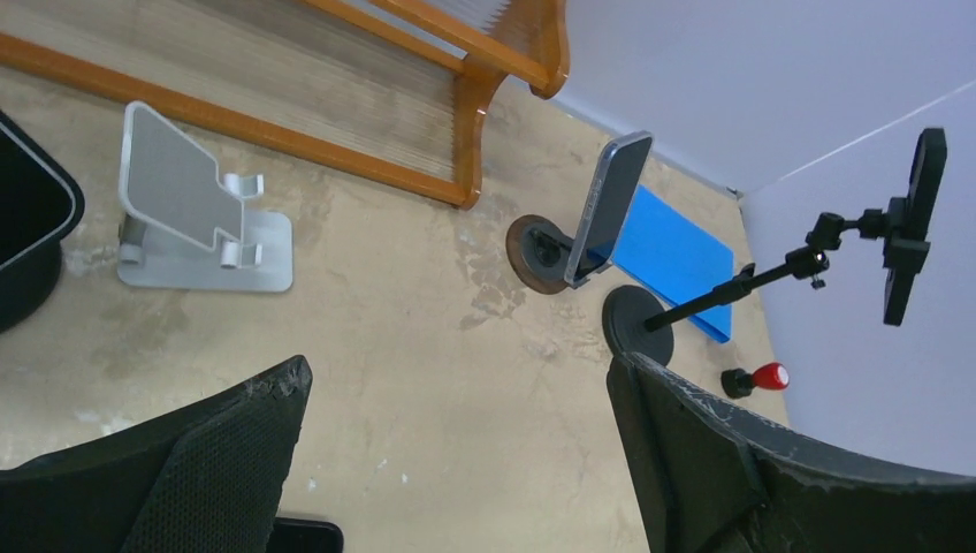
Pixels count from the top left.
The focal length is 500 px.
<question>Suppose a toy car drives from the phone stand @ [201, 229] straight to the photo's right side. Does it have to cross the middle of the photo?</question>
<answer>yes</answer>
<question>Should the operator aim the camera further left or right to frame the phone stand @ [201, 229] in the middle?</question>
<answer>left</answer>
